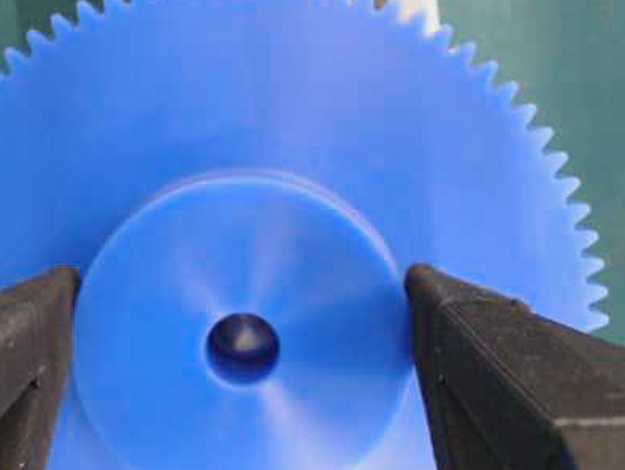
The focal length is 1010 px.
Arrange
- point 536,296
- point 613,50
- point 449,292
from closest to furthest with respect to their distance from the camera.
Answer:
point 449,292 < point 536,296 < point 613,50

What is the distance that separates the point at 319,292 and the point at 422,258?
0.02 m

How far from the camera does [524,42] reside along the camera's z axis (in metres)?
0.26

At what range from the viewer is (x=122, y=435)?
0.16m

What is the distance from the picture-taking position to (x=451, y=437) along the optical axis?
0.470 feet

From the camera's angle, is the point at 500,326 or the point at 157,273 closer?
the point at 500,326

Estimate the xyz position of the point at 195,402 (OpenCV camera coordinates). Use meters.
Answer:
(-0.019, 0.027, 0.163)

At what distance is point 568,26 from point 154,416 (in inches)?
6.01

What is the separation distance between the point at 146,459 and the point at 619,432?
3.58 inches

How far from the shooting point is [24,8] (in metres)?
0.27

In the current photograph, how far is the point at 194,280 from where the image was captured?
0.524 feet

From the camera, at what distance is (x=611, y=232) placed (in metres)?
0.26

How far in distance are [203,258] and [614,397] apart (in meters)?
0.07

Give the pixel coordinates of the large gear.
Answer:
(251, 150)

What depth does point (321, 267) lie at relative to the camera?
15.9 cm

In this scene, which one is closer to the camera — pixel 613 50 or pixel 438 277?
pixel 438 277

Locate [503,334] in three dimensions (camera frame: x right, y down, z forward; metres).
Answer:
(0.024, 0.012, 0.126)

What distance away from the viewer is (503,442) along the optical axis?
0.367 ft
